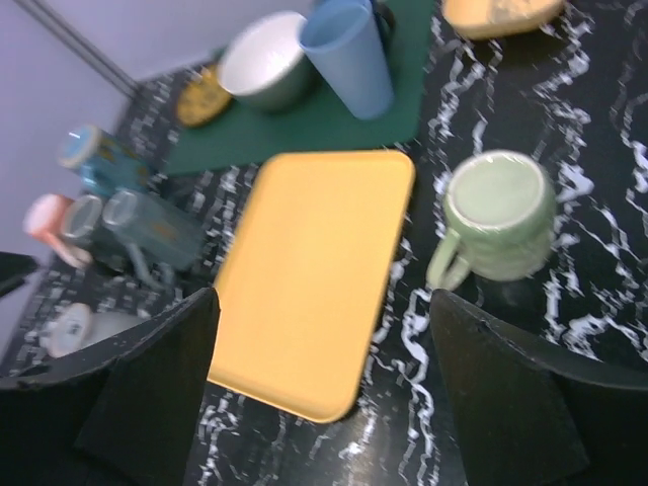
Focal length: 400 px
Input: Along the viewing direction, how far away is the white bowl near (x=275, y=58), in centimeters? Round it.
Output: 62 cm
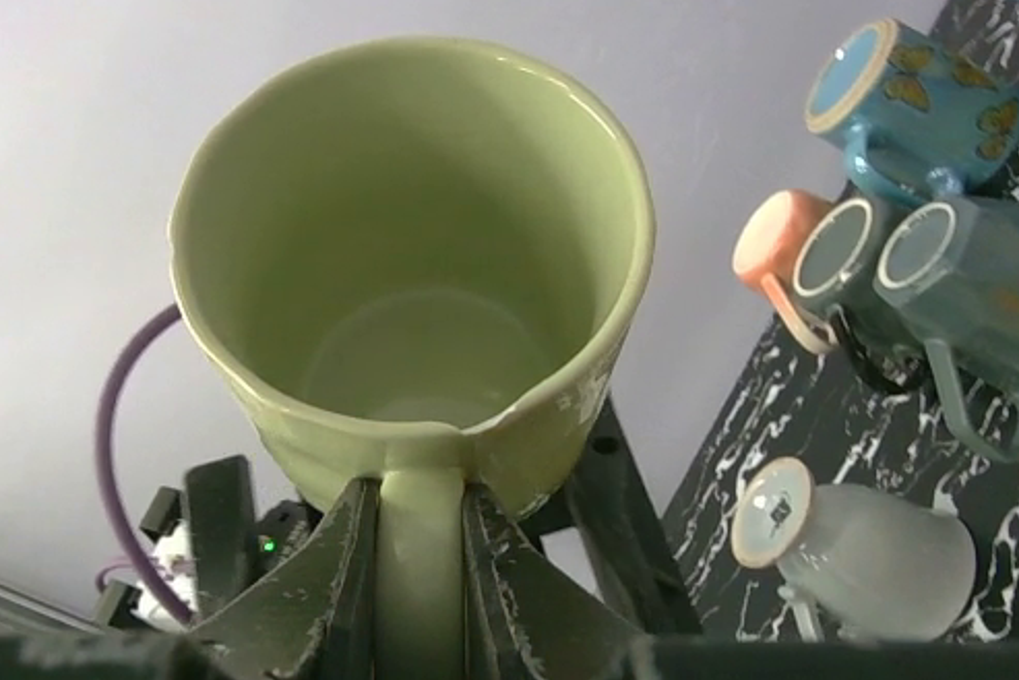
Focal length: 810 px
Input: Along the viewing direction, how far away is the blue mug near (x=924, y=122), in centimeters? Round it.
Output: 53 cm
